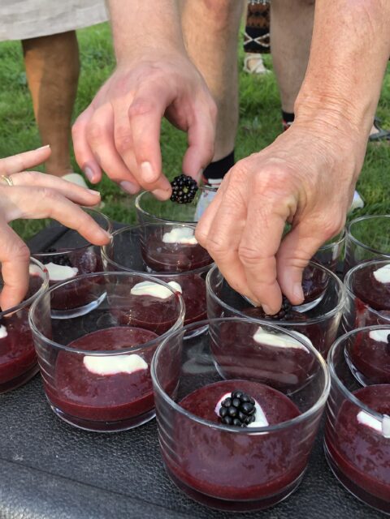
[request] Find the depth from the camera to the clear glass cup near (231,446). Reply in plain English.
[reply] 0.439 m, roughly.
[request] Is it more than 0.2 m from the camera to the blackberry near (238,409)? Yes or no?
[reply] yes
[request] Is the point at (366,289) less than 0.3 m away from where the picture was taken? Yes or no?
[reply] no
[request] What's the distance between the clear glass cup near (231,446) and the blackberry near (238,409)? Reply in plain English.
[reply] I'd say 0.033 m.
